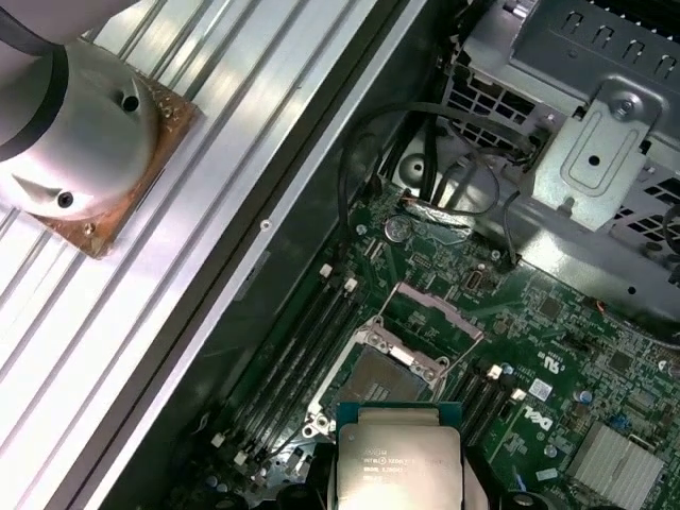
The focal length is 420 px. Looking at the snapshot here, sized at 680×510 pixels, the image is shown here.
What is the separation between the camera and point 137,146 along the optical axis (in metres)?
0.340

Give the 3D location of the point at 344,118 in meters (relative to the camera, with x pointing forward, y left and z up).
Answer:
(0.178, -0.002, 0.059)

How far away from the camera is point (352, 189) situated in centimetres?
31.0

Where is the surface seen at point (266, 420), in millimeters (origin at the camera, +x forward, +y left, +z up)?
(307, 54, -117)

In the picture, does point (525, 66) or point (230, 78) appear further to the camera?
point (230, 78)

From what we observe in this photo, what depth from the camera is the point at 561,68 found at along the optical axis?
0.793 feet

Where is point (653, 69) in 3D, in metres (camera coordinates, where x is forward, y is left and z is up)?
(0.237, -0.177, 0.107)

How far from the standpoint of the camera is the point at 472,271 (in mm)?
308

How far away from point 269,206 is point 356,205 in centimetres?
15.7

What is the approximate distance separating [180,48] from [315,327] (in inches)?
11.19

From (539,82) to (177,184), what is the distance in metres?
0.287

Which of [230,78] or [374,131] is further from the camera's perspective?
[230,78]

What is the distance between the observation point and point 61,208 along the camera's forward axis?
33.5 centimetres

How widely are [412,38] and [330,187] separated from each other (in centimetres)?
9.3

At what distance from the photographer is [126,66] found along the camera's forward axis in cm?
34.9

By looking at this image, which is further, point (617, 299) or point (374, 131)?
point (617, 299)

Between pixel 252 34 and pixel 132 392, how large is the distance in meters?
0.333

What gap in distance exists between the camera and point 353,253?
1.053 ft

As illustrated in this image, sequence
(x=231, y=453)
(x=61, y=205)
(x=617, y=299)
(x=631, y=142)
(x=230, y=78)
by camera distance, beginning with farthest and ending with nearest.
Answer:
(x=230, y=78), (x=61, y=205), (x=617, y=299), (x=231, y=453), (x=631, y=142)

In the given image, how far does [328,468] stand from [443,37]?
26.7 centimetres

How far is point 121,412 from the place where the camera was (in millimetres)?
168

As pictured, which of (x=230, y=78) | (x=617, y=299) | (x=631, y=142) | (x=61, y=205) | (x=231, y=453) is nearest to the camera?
(x=631, y=142)

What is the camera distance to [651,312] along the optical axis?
309mm
